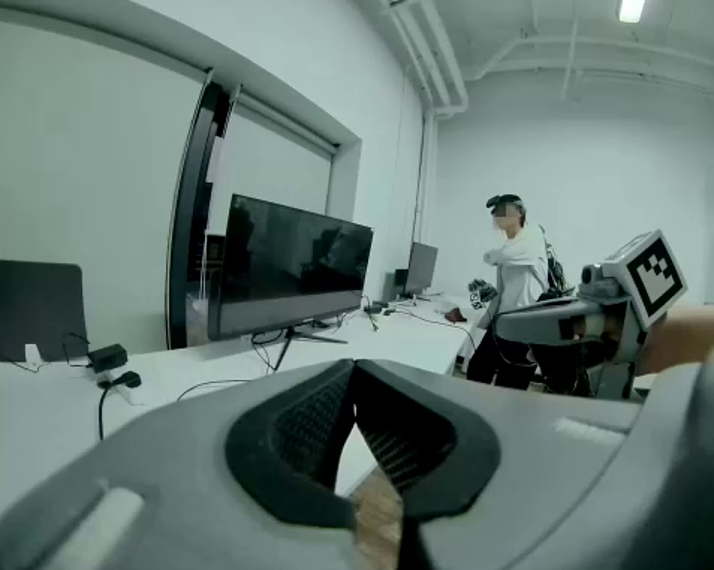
The z-distance from the camera to the point at (x=283, y=51) is 0.6 metres.
Between the point at (x=509, y=139) and the point at (x=379, y=48), the more distant from the lens is the point at (x=509, y=139).
Relative to the camera, the point at (x=508, y=130) sits at a depth of 1.8 metres.
Between the point at (x=337, y=335) and the point at (x=532, y=145), the one closer to the camera is the point at (x=337, y=335).
The depth at the point at (x=475, y=241) is 2.1 metres.
Measured point to point, the point at (x=508, y=130) and the point at (x=532, y=145) are 0.3 metres apart.
